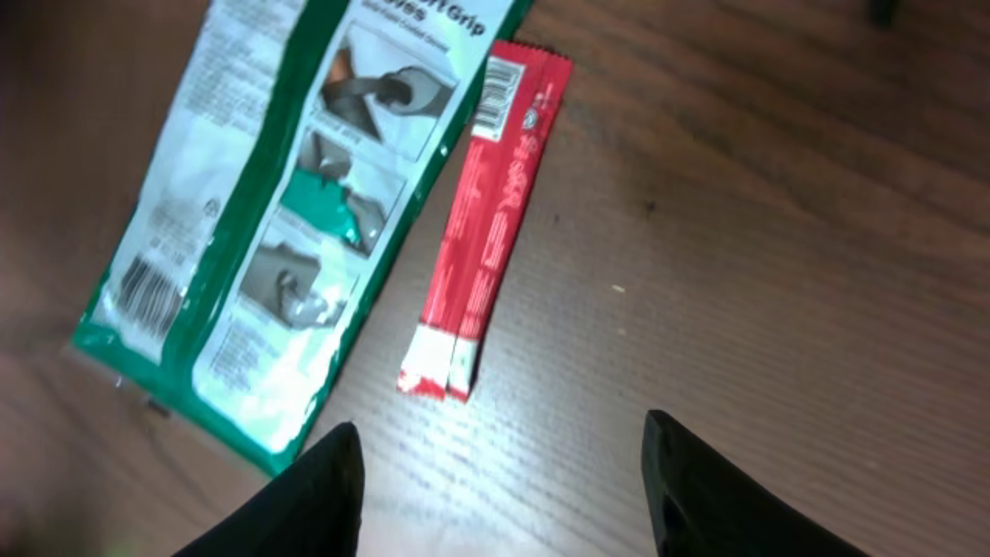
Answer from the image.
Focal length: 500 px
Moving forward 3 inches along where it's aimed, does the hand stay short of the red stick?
Yes
